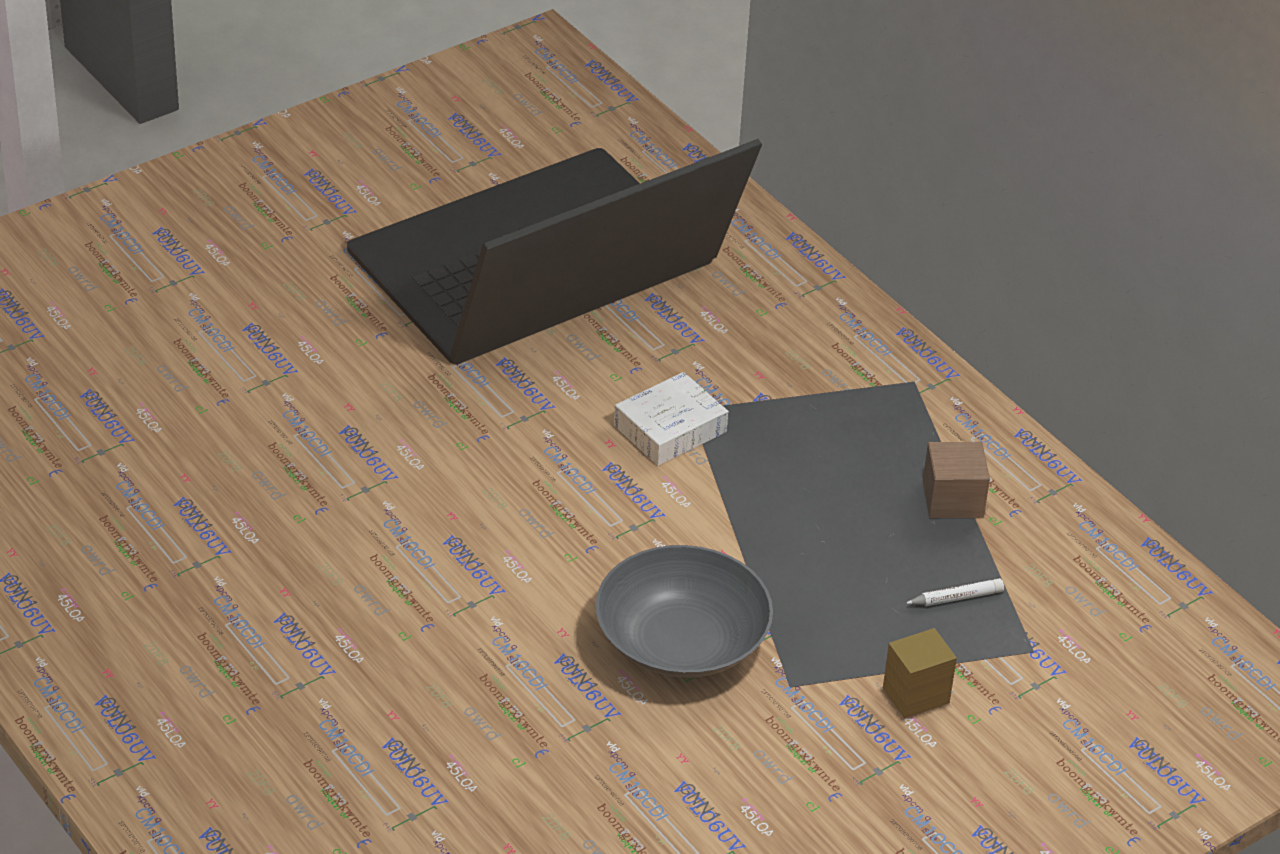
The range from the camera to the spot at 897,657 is 2.80m.
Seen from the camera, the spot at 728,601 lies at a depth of 2.91m.
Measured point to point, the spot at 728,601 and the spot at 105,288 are 0.77m apart.
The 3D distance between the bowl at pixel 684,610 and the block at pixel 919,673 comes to 0.24m.
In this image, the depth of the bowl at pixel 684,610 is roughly 2.91m.
